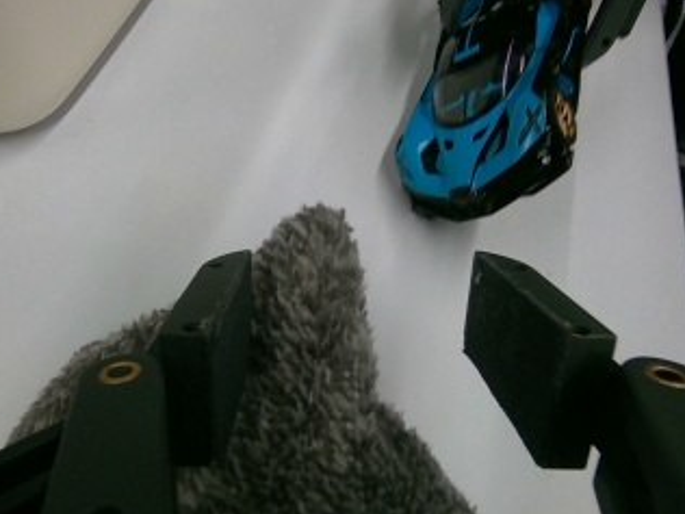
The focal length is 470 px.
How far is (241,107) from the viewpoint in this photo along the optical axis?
22.4 cm

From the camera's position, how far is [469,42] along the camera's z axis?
0.633 ft

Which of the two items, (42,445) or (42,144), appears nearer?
(42,445)

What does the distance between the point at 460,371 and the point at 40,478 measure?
14.9 cm

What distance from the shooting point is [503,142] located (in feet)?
0.57

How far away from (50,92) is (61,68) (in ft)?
0.04

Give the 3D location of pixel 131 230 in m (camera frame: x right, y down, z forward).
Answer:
(-0.085, -0.010, 0.185)

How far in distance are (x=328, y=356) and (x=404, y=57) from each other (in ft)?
0.65

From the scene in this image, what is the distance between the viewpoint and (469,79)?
0.619 feet

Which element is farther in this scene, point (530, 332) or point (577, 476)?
point (577, 476)

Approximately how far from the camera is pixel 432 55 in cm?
26.4

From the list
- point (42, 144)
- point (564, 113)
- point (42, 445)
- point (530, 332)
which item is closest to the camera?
point (42, 445)

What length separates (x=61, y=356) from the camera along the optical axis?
15.9 centimetres

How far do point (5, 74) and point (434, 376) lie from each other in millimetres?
193

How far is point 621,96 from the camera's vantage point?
0.27 meters

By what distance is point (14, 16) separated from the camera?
0.16m

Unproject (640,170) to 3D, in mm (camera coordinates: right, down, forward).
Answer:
(153, -45, 247)

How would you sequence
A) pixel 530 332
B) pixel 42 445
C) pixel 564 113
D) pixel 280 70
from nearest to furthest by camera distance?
1. pixel 42 445
2. pixel 530 332
3. pixel 564 113
4. pixel 280 70

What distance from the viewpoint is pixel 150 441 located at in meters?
0.05

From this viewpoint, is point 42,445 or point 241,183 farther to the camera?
point 241,183

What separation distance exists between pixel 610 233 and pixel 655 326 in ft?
0.15

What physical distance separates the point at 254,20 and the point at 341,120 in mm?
82

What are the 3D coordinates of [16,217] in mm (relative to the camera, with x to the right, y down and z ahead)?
(-130, -16, 180)
